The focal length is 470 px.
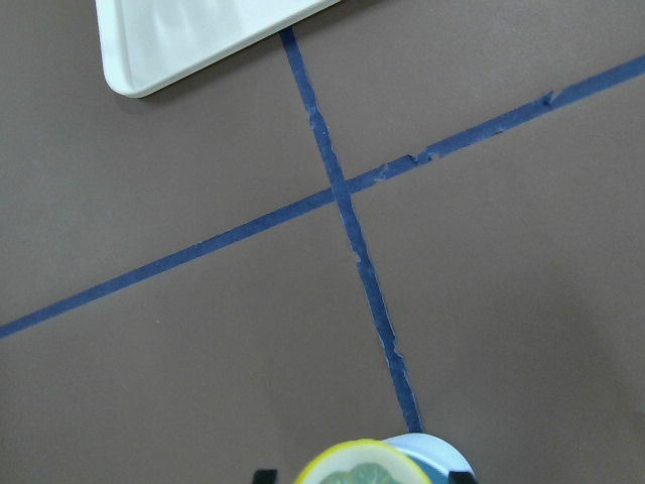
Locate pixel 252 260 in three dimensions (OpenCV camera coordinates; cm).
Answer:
(-4.7, 1.3, 30.9)

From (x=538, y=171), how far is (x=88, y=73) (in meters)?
0.363

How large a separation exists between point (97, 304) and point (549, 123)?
1.074ft

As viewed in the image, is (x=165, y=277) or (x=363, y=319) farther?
(x=165, y=277)

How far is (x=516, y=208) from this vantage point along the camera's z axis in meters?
0.259

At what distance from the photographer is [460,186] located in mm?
272

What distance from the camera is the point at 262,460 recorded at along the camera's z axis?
282mm

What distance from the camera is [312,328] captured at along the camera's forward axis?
286mm

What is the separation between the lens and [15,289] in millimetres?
377

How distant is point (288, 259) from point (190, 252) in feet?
0.247

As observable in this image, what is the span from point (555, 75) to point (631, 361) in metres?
0.159

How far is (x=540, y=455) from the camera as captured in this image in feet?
0.768

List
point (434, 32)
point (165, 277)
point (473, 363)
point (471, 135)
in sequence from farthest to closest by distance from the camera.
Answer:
point (165, 277) → point (434, 32) → point (471, 135) → point (473, 363)

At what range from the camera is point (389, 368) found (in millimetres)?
267

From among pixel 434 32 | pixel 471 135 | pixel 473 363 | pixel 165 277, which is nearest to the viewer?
pixel 473 363

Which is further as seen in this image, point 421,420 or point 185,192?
point 185,192

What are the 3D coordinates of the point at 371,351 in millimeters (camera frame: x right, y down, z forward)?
(28, 65, 272)

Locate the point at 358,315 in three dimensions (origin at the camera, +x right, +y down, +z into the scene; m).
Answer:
(0.021, 0.045, 0.278)

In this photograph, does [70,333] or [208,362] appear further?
[70,333]

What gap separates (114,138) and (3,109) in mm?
144

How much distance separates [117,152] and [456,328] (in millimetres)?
285

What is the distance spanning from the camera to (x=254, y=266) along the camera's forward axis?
1.009ft

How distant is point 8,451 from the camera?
0.348 m
